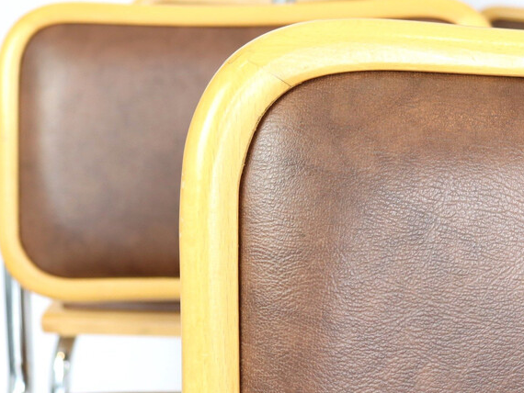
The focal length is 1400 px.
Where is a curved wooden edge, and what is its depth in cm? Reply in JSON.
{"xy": [147, 18], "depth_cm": 132.9}
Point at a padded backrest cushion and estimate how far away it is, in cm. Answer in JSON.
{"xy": [109, 143], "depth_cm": 133.2}
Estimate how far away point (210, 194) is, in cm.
81.0
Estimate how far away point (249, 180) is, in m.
0.81
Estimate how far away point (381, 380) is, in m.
0.82
